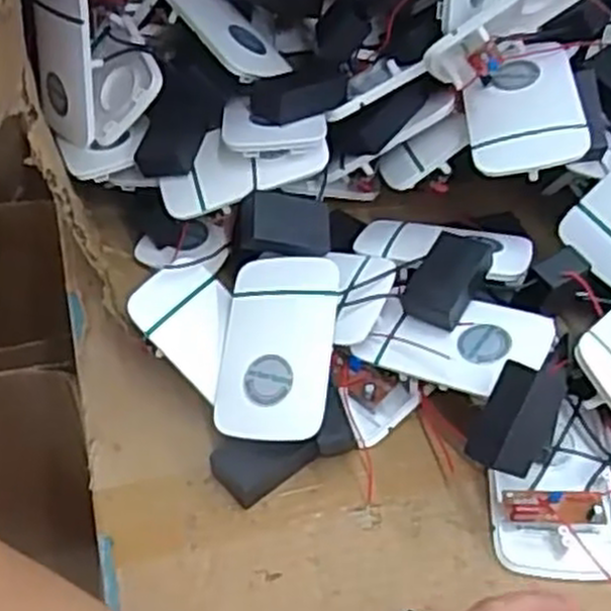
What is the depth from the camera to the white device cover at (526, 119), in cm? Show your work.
Edges: (530, 46), (530, 175)
Real size across the line of sight ≈ 6.9 cm
Apparent size = 175 − 46 = 129 px
Focal length ≈ 800 px
Depth = focal length × real size ÷ apparent size = 800 × 6.9 ÷ 129 = 42.8 cm
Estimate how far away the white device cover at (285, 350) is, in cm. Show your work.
Edges: (290, 257), (263, 442)
Real size across the line of sight ≈ 9.6 cm
Apparent size = √((290 − 263)² + (442 − 257)²) = 187 px
Depth = focal length × real size ÷ apparent size = 800 × 9.6 ÷ 187 = 41.1 cm
